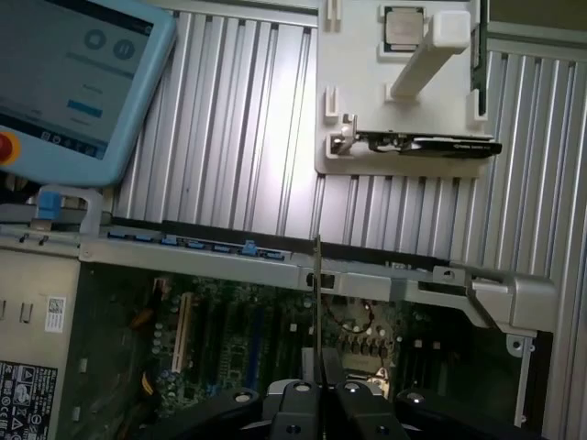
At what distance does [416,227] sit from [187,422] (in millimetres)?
383

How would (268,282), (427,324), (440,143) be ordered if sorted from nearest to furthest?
(268,282) → (440,143) → (427,324)

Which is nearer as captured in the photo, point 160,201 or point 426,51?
point 426,51

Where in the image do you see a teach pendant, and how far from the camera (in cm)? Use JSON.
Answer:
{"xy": [74, 83], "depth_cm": 40.1}

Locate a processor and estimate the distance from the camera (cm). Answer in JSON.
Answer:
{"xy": [404, 28], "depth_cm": 41.1}

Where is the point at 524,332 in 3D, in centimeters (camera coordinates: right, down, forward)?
(16.4, 7.7, 25.4)

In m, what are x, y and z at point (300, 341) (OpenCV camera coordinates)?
(0.008, 0.131, 0.402)

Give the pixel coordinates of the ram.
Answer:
[317, 284]

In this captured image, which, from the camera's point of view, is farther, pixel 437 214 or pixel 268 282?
pixel 437 214

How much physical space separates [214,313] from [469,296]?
26.3 centimetres

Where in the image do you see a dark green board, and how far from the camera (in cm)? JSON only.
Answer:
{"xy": [479, 56], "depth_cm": 40.7}

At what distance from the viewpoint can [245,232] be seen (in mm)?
413

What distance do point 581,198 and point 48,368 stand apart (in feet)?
1.857

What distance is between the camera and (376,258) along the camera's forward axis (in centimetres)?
40.6

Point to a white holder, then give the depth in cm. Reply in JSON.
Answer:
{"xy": [367, 102], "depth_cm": 42.1}

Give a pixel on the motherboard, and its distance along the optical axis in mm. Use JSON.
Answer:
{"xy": [274, 339], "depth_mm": 403}

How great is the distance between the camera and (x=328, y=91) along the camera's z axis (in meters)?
0.408

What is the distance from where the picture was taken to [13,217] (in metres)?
0.273

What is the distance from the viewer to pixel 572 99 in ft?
1.414

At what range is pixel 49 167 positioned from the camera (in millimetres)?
389

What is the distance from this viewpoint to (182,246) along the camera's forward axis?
0.276m

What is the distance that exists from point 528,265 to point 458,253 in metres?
0.086

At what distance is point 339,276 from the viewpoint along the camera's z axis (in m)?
0.255
